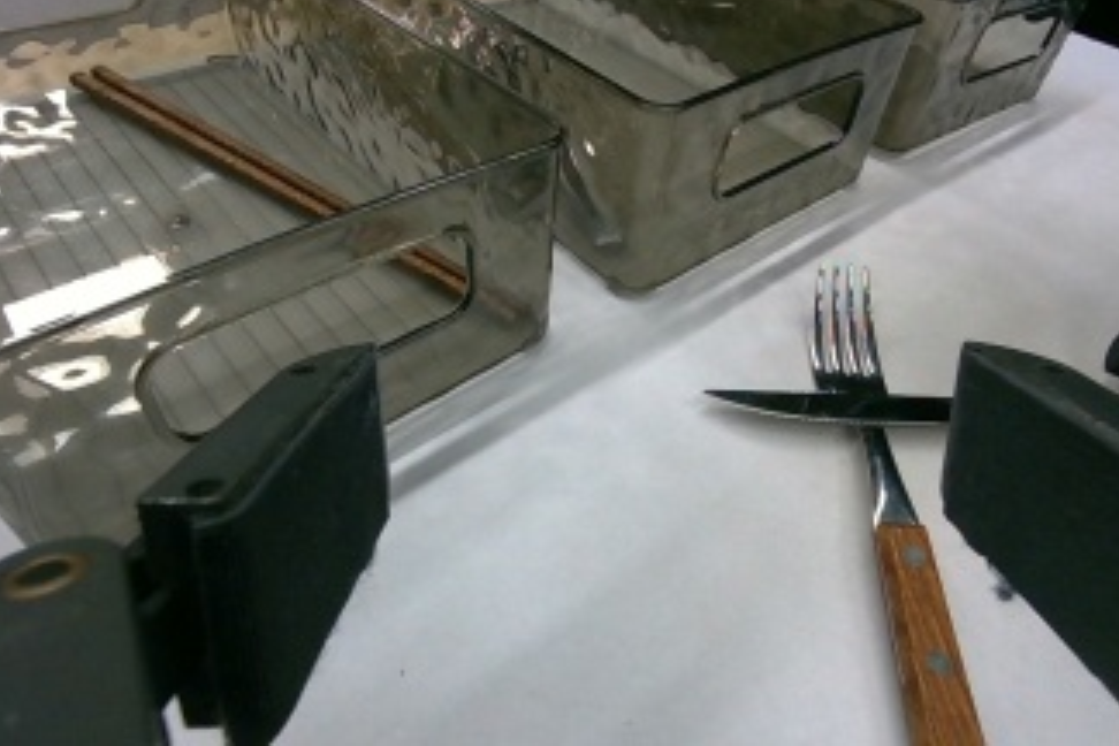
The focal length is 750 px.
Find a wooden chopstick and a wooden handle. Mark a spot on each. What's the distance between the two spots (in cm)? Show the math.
Wooden chopstick: pixel (184, 129), depth ≈ 31.3 cm
Wooden handle: pixel (941, 713), depth ≈ 16.5 cm
Gap across the image ≈ 30.4 cm
Depth gap = 31.3 - 16.5 = 14.8 cm
Total distance = sqrt(gap across the image^2 + depth gap^2) = sqrt(30.4^2 + 14.8^2) = 33.8 cm
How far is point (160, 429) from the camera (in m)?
0.165
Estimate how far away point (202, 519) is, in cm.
6.2
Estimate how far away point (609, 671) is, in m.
0.176
